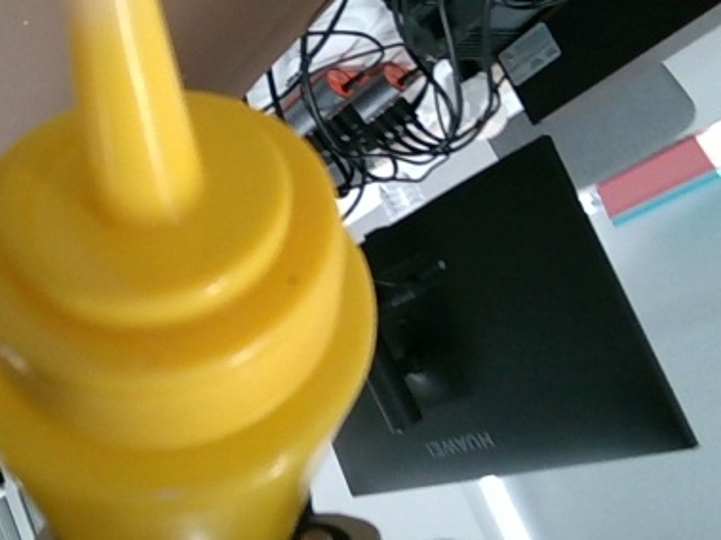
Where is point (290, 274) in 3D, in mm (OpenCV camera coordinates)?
(-7, 0, 70)

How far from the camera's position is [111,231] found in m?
0.07

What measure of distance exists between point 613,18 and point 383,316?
512 mm

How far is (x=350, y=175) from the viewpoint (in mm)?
766

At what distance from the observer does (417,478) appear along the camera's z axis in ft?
3.25

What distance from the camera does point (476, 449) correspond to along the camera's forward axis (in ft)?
2.99

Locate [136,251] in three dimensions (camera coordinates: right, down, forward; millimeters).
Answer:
(-20, -2, 65)

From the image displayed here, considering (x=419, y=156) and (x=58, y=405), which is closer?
(x=58, y=405)

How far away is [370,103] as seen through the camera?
0.71 meters

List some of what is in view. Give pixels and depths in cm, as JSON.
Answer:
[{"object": "bottle", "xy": [168, 326], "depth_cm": 6.3}]

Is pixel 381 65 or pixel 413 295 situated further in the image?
pixel 413 295

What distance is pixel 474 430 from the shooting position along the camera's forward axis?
90.5 cm

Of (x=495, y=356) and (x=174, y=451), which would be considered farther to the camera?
(x=495, y=356)

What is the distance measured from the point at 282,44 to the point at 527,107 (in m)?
0.21

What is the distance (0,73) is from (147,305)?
0.39 metres

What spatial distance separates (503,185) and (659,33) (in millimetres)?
290

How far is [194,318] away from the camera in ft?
0.21

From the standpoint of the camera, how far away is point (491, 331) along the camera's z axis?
2.787ft
